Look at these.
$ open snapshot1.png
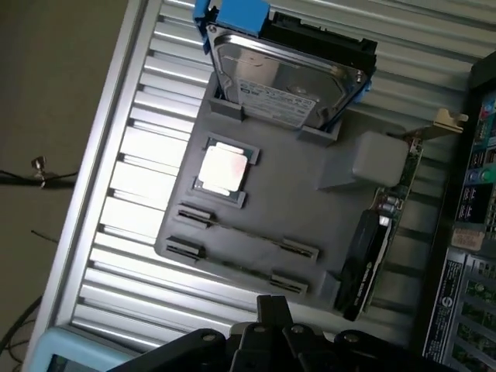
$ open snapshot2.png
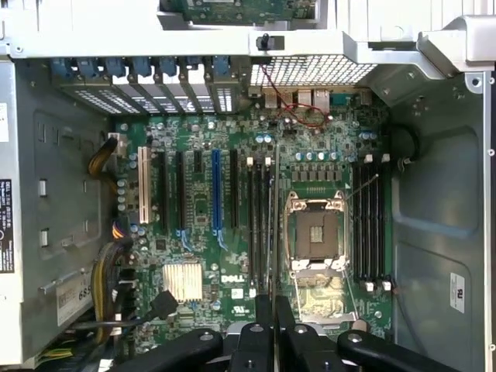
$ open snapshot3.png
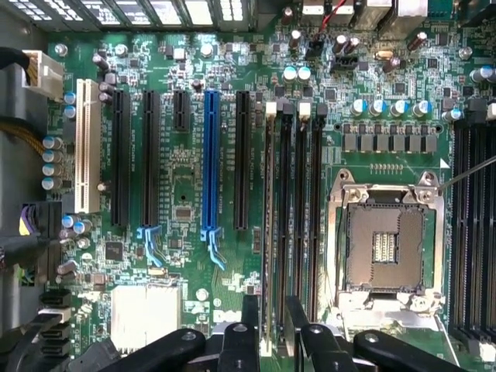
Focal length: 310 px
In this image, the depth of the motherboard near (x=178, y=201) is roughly 8.2 inches.
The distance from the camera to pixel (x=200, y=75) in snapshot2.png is 9.8 inches.
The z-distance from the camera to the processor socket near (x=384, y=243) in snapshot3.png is 8.0 inches.
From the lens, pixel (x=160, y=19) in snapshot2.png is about 13.3 inches away.
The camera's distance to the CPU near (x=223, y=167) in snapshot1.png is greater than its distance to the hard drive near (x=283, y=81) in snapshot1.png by 3.9 inches.
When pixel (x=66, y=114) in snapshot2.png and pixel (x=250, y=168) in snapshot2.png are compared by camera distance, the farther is pixel (x=250, y=168) in snapshot2.png.
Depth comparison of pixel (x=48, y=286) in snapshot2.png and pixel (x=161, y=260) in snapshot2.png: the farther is pixel (x=161, y=260) in snapshot2.png.
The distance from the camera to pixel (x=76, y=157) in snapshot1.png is 47.6 inches.
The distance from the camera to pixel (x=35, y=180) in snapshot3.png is 8.1 inches.
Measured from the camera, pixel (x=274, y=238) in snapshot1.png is 12.5 inches away.
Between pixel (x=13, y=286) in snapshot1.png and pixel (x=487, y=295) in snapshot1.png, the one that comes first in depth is pixel (x=487, y=295) in snapshot1.png.
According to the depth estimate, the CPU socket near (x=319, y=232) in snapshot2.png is 14.2 inches from the camera.
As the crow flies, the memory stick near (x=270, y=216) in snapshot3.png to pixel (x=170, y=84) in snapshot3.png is 4.4 inches.
